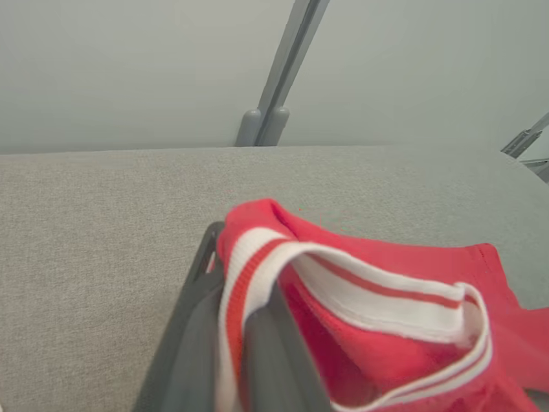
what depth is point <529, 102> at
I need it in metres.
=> I'd say 0.986 metres.
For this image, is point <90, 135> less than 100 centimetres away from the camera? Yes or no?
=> Yes.
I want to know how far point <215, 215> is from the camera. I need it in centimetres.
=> About 30.0 centimetres from the camera.
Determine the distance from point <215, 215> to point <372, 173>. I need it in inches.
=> 9.5 inches
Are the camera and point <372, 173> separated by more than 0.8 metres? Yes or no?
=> No.
